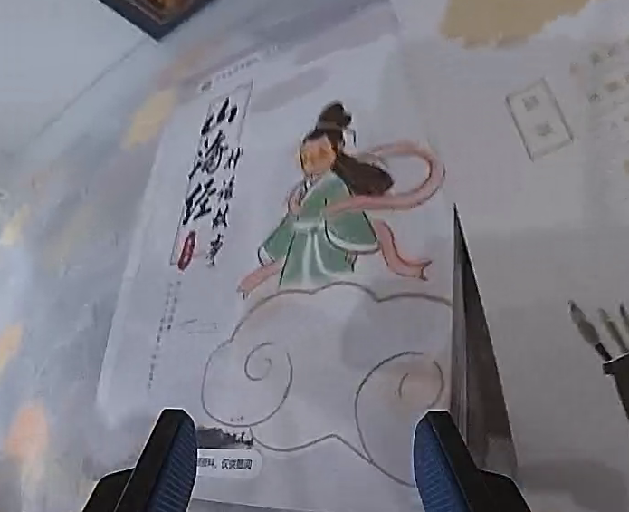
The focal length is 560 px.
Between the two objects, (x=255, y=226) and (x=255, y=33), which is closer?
(x=255, y=226)

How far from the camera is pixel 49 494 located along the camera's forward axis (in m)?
0.237

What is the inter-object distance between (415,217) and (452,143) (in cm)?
2.5

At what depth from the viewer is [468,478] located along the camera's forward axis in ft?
0.288

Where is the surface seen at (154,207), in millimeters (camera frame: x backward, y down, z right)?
(-276, -25, -81)

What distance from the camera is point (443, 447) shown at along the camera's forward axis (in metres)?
0.098

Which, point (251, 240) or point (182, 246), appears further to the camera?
point (182, 246)

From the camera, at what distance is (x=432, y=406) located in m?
0.129

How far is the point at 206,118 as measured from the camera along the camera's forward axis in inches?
11.17

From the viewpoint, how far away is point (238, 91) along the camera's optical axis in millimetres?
275

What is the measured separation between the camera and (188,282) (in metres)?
0.228

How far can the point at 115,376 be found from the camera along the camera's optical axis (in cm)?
23.4

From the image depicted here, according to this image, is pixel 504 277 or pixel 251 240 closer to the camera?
pixel 504 277

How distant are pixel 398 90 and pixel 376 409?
11.4cm

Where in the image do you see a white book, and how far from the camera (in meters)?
(295, 257), 0.190 meters

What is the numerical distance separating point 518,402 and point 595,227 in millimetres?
45

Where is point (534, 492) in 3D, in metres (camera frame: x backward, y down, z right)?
(-0.106, 0.050, 0.048)

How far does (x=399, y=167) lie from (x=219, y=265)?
84mm
